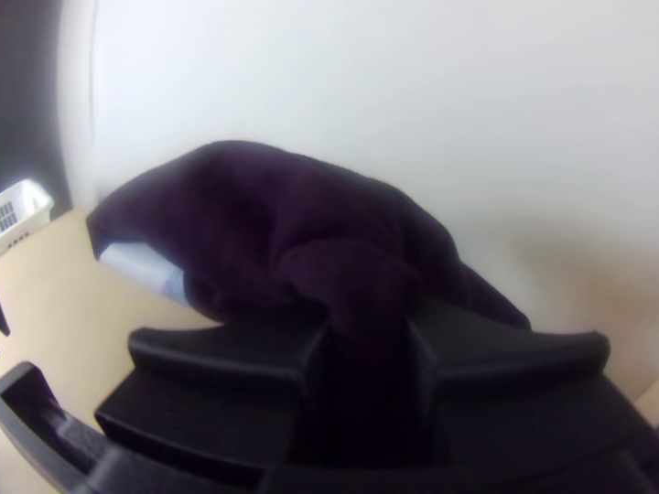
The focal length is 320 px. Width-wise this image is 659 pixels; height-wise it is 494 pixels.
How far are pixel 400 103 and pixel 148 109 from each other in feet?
2.03

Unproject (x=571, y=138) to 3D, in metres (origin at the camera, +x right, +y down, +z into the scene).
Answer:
(0.320, -0.138, 0.309)

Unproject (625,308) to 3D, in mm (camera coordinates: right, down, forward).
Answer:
(517, 135, 367)

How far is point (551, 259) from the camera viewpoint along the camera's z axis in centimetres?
39.5

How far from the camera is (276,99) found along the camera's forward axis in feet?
1.56

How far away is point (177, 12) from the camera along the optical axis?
0.48 metres

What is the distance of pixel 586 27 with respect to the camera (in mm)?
228

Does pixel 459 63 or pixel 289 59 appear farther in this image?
pixel 289 59

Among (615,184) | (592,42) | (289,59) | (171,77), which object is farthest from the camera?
(171,77)

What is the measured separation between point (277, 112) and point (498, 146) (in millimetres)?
352

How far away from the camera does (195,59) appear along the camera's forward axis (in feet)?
1.68

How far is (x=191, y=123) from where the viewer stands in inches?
23.05

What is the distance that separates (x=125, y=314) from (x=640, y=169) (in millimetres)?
804

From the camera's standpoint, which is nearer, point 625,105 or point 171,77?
point 625,105

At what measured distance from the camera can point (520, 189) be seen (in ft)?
1.22

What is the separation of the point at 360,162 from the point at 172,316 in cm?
37.7

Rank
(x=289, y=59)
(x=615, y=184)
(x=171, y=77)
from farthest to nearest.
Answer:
(x=171, y=77) > (x=289, y=59) > (x=615, y=184)

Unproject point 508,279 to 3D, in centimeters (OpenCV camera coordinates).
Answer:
(28.1, 5.9, 44.1)

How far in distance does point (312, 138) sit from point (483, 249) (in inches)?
12.61

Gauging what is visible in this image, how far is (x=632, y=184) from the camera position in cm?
28.6

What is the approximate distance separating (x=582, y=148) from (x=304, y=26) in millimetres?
453

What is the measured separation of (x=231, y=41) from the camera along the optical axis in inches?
18.27

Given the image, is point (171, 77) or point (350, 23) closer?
point (350, 23)
